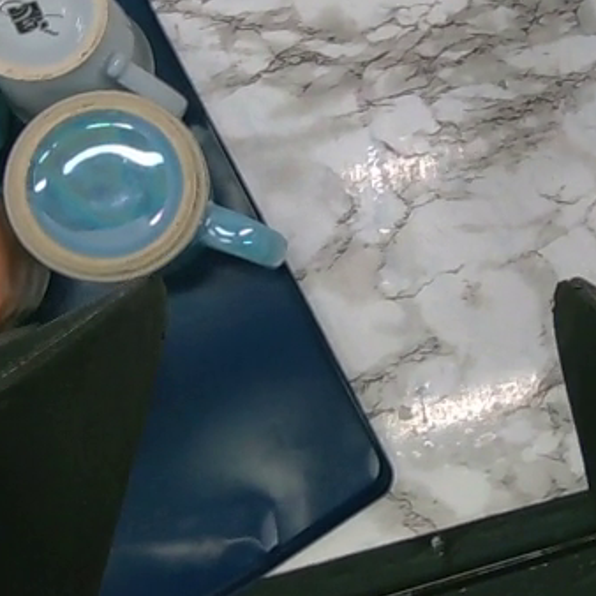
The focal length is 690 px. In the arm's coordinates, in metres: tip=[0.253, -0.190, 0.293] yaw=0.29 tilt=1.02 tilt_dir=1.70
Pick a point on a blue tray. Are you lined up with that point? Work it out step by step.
Blue tray: pixel (242, 448)
Going straight down, the gripper lands at: (263, 297)
Error right in the image ≈ -0.011 m
Error up in the image ≈ -0.089 m
Image right, in the arm's axes = (cos(yaw), sin(yaw)) = (cos(0.29), sin(0.29)) = (0.958, 0.286)
Image up, in the arm's axes = (-sin(yaw), cos(yaw)) = (-0.286, 0.958)
Move = error right × image right + error up × image up = -0.011 × (0.958, 0.286) + (-0.089) × (-0.286, 0.958) = (0.015, -0.088) m
New position = tip + move = (0.253, -0.190) + (0.015, -0.088) = (0.268, -0.278) m
Distance to move = √(0.015² + (-0.088)²) = 0.089 m
Lined up (within 0.02 m)? 0.089 ≥ 0.02, so no
